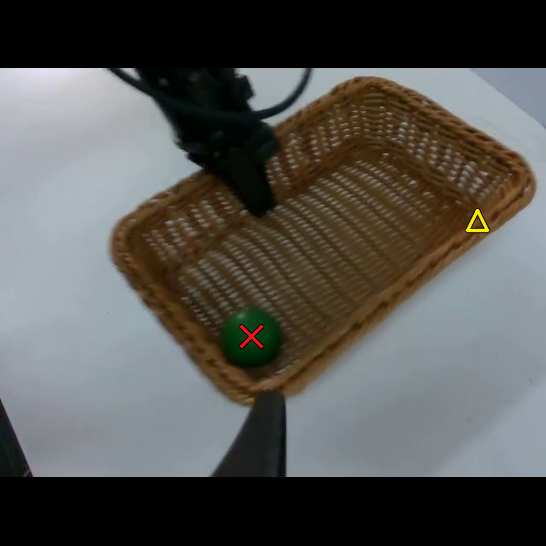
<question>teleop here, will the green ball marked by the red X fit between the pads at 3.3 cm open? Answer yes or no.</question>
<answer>no</answer>
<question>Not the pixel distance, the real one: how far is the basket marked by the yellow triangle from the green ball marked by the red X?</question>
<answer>They're about 21.1 cm apart.</answer>
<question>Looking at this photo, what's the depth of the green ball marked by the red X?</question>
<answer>Roughly 44.8 cm from the viewpoint.</answer>
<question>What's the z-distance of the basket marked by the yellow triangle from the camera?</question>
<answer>Looks like 43.0 cm.</answer>
